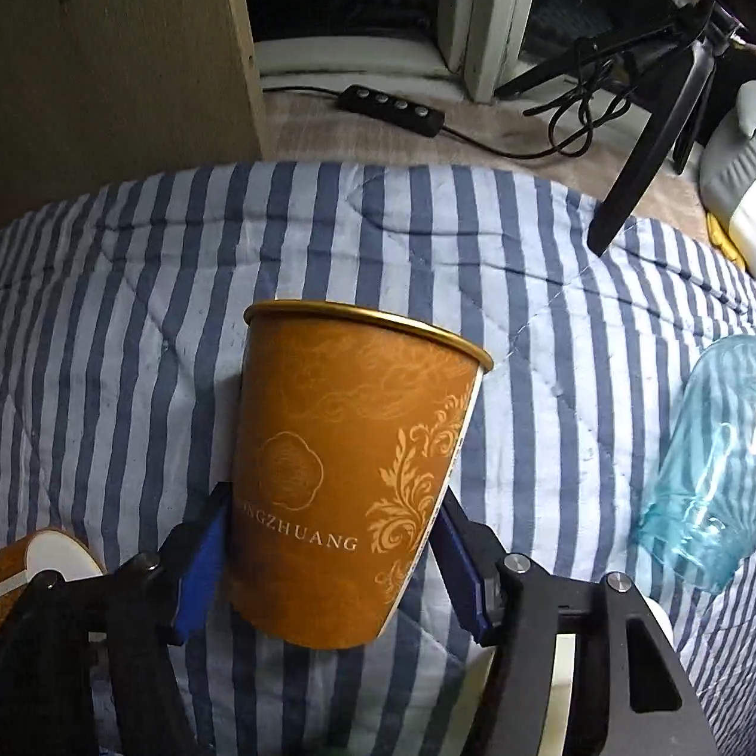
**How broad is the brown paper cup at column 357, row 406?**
2.1 inches.

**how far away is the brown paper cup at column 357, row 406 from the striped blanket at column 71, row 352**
6.5 inches.

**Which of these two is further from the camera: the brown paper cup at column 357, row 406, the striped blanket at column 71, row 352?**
The striped blanket.

